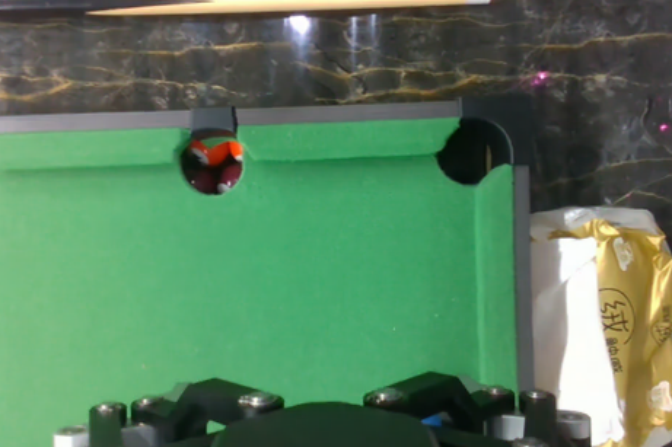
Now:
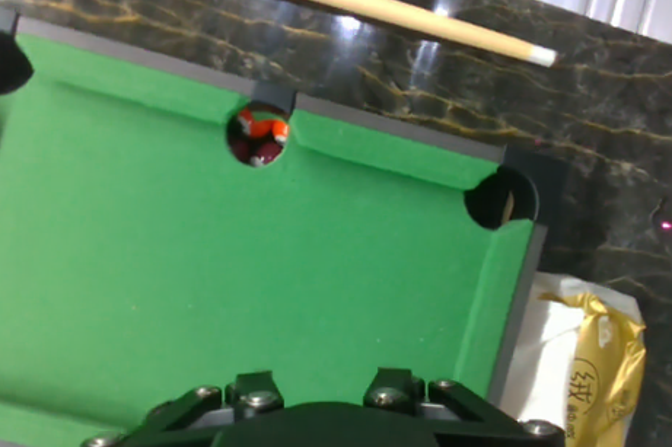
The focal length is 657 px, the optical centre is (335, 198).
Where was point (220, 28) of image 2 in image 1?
[153, 68]
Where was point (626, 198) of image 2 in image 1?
[610, 110]
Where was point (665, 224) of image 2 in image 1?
[661, 125]
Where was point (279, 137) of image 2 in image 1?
[238, 157]
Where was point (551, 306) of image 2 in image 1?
[561, 243]
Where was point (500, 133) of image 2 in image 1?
[461, 84]
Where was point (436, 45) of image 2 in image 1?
[371, 18]
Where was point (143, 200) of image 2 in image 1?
[121, 260]
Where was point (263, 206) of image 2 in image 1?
[238, 230]
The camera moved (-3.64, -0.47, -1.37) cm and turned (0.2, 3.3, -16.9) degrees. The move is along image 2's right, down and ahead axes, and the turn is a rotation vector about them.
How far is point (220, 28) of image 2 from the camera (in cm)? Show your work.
In image 1: (153, 68)
Lens distortion: small
With the camera's turn undone = (153, 68) rotated by (-0.2, -3.3, 16.9) degrees = (159, 15)
Parallax in x = 159 - 220 = -61 px
Pixels from centre = 159 - 335 = -176 px
Depth = (focal length × move right - pixels from centre × move ahead) / parallax = (657 × (-3.64) - (-176) × (-1.37)) / (-61) = (-2391.48 - 241.12) / (-61) = -2632.6 / (-61) = 43.2 cm
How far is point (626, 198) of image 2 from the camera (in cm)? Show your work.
In image 1: (610, 110)
Lens distortion: small
With the camera's turn undone = (610, 110) rotated by (-0.2, -3.3, 16.9) degrees = (580, 191)
Parallax in x = 580 - 626 = -46 px
Pixels from centre = 580 - 335 = 245 px
Depth = (focal length × move right - pixels from centre × move ahead) / parallax = (657 × (-3.64) - 245 × (-1.37)) / (-46) = (-2391.48 - (-335.65)) / (-46) = -2055.83 / (-46) = 44.7 cm
